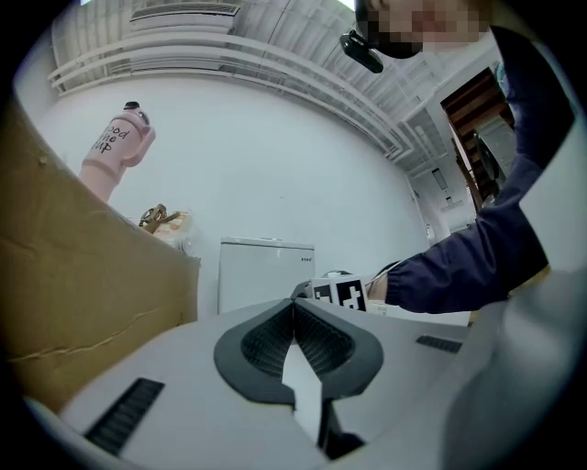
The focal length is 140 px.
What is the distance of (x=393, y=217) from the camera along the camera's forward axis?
4.764 ft

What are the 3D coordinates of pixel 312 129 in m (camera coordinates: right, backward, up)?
(0.193, -1.225, 1.075)

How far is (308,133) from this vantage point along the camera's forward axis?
117.6cm

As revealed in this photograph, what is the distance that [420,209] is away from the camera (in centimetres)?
211.9

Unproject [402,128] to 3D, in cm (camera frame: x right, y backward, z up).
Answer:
(180.8, -161.4, 175.2)

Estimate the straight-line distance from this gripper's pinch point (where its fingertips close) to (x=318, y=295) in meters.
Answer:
0.111

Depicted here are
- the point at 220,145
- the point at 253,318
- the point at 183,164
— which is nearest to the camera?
the point at 253,318

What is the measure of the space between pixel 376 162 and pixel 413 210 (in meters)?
1.095

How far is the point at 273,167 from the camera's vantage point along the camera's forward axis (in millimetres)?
875

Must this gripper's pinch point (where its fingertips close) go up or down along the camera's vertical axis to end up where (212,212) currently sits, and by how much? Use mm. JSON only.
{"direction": "up", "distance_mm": 160}

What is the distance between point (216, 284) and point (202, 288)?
0.225 ft

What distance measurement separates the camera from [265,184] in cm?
80.9

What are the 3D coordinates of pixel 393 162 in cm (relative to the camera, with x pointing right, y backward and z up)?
(189.9, -213.6, 137.7)

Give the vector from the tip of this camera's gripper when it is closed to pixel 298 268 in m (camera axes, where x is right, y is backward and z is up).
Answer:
(0.011, -0.404, -0.078)

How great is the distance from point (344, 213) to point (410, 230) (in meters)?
1.397

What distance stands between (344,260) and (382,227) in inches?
27.28

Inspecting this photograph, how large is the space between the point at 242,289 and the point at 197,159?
0.769 m

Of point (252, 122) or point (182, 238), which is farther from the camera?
point (252, 122)

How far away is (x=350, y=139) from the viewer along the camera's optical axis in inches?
61.13

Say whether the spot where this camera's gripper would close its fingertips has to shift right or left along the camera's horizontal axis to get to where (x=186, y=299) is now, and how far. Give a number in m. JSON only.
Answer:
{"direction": "left", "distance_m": 0.348}

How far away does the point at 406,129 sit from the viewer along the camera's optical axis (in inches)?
63.23

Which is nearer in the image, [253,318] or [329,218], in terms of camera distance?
[253,318]

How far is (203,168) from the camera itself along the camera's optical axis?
657 millimetres

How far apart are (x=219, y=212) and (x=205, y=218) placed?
75mm

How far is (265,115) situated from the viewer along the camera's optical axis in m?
1.000

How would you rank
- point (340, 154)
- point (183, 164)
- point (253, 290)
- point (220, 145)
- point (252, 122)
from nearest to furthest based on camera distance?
point (253, 290) < point (183, 164) < point (220, 145) < point (252, 122) < point (340, 154)

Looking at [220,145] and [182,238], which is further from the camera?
[220,145]
